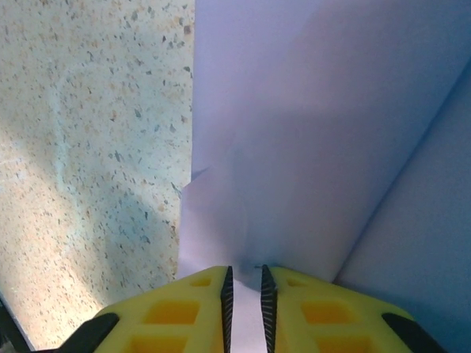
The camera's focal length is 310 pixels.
**up or down in the picture so the gripper points at the paper at pixel <326, 74>**
Up

**What depth would a depth sensor at the camera report for the paper at pixel <326, 74>, in centimetres? Roughly is fine.**
About 7cm

**How far left or right of the fingertips is the paper at pixel <326, 74>, in centimetres? Roughly is fine.**
2cm right

